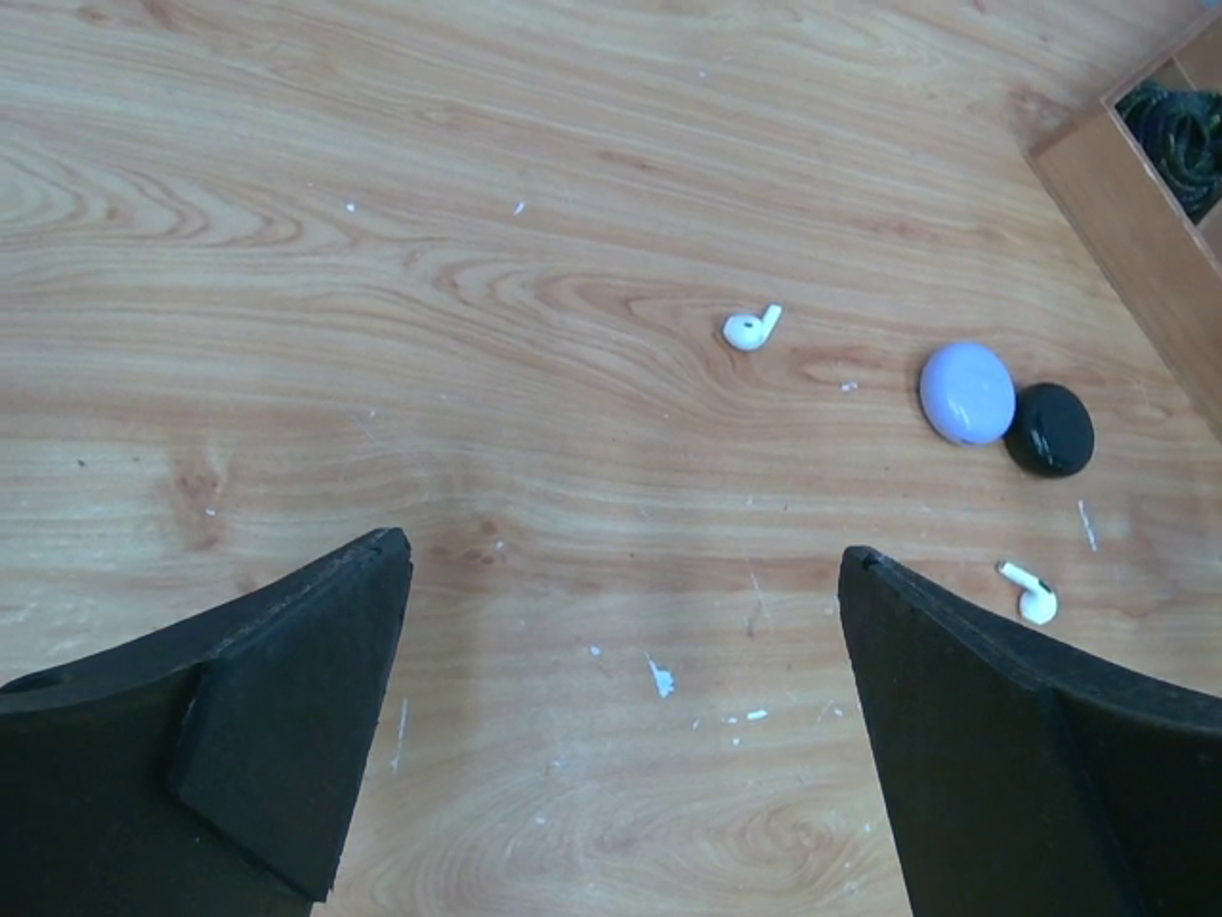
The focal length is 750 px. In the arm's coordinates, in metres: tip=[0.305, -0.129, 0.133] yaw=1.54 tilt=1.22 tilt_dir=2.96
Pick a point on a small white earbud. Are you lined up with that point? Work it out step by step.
Small white earbud: at (749, 333)
Going straight down, the gripper lands at: (489, 618)
Offset right in the picture ≈ 0.098 m
Offset up in the picture ≈ 0.123 m
Picture right, in the arm's axes = (cos(yaw), sin(yaw)) = (cos(1.54), sin(1.54)) = (0.031, 1.000)
Picture up, in the arm's axes = (-sin(yaw), cos(yaw)) = (-1.000, 0.031)
Move = offset right × picture right + offset up × picture up = 0.098 × (0.031, 1.000) + 0.123 × (-1.000, 0.031) = (-0.120, 0.102) m
New position = tip + move = (0.305, -0.129) + (-0.120, 0.102) = (0.185, -0.027) m
Length of the move = √((-0.120)² + 0.102²) = 0.157 m
Lined up (within 0.02 m)? 0.157 ≥ 0.02, so no
